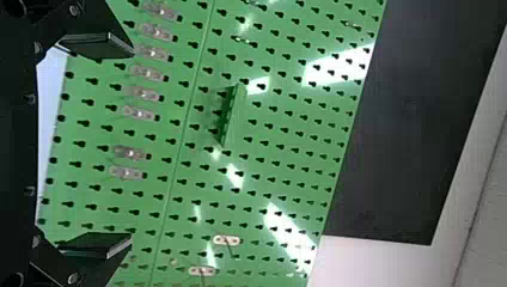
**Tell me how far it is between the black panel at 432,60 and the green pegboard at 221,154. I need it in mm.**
855 millimeters.

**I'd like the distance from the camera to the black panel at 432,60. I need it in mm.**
945 millimeters.

